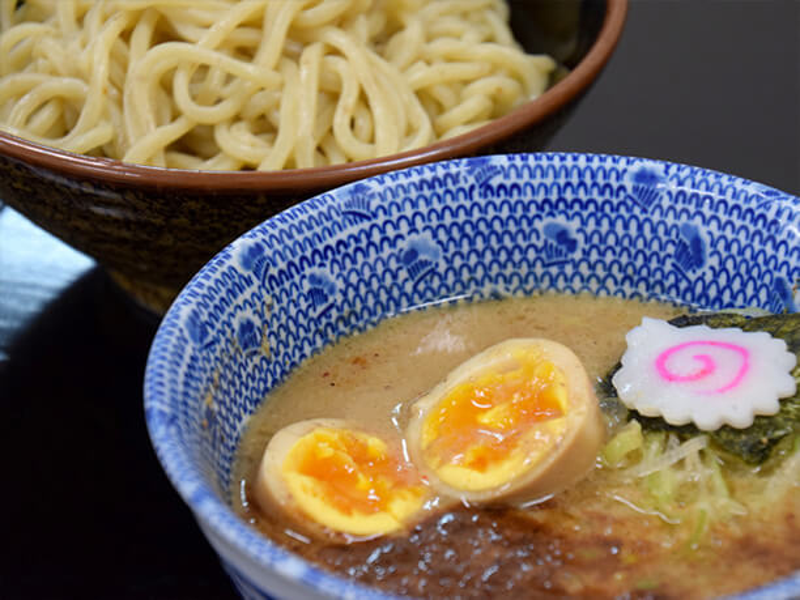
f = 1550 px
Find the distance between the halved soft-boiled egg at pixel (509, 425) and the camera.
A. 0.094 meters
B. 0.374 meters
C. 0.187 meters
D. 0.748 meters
B. 0.374 meters
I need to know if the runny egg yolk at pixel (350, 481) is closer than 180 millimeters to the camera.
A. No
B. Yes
A. No
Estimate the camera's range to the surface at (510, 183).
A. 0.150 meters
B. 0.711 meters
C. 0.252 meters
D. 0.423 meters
D. 0.423 meters
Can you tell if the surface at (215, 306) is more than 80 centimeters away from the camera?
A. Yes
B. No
B. No
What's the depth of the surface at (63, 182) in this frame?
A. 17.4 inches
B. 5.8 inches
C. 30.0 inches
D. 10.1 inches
A. 17.4 inches
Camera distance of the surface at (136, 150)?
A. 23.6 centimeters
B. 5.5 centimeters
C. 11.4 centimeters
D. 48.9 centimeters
D. 48.9 centimeters
